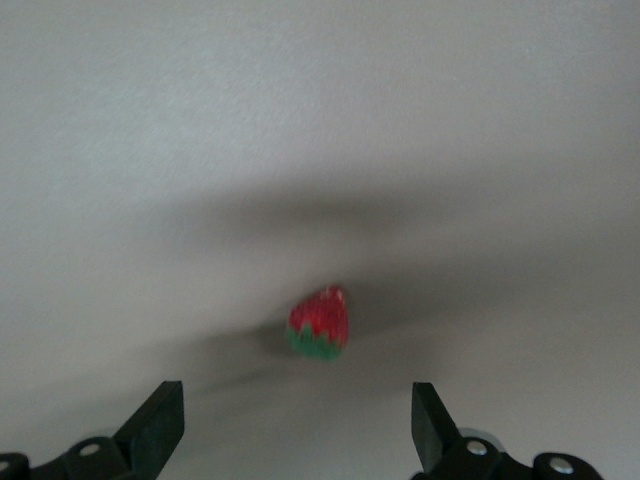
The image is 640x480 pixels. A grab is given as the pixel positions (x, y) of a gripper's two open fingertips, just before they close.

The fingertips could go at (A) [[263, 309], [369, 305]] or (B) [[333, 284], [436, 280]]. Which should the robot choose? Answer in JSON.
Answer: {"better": "A", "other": "misses"}

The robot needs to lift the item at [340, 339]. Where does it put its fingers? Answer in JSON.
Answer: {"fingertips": [[266, 332], [368, 304]]}

